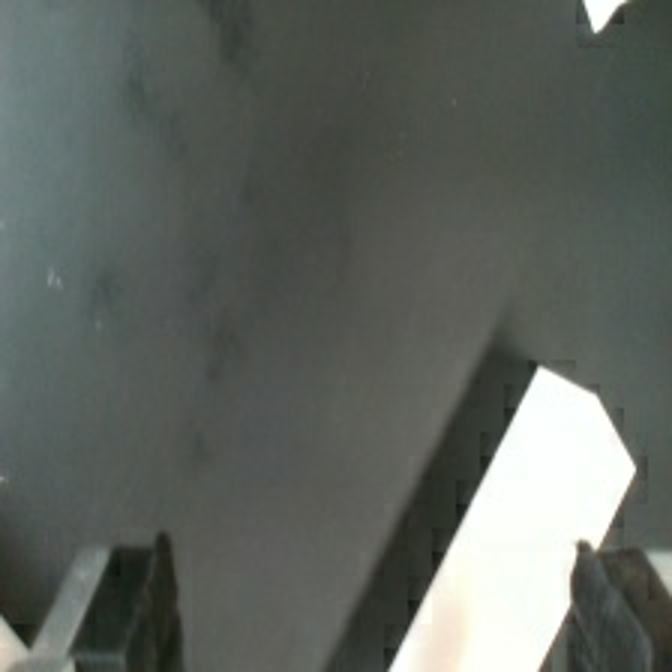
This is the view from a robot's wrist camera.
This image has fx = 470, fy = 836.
1. Find the distance between pixel [256, 70] and the camera. I need it in cm. Roughly is fine.
15 cm
2. does pixel [373, 487] exceed 9 cm in distance from the camera
yes
3. What's the camera's distance to the housing at [541, 511] in cm? Roughly is fine.
15 cm
4. Length of the straight line joining pixel [280, 418] and the housing at [541, 511] in cm? Roughly is fine.
9 cm
5. Please give distance of pixel [373, 487] from pixel [256, 70]. I need it in cm. Roughly is fine.
9 cm
